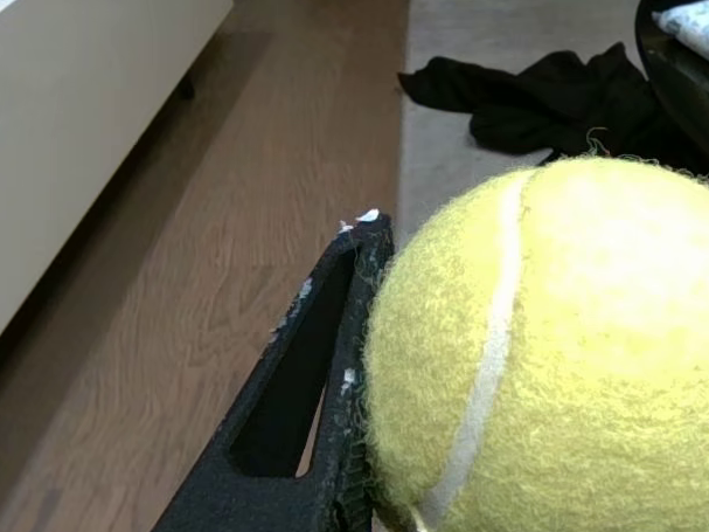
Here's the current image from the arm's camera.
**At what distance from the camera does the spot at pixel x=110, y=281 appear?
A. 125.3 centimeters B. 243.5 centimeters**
A

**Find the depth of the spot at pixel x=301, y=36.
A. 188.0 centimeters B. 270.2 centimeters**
A

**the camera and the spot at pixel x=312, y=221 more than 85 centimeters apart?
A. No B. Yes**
B

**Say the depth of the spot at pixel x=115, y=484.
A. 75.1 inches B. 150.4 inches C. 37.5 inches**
C

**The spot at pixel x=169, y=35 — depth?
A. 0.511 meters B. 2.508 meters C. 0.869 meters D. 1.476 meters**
D

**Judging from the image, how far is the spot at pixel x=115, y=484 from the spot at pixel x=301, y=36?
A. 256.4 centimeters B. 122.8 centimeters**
B

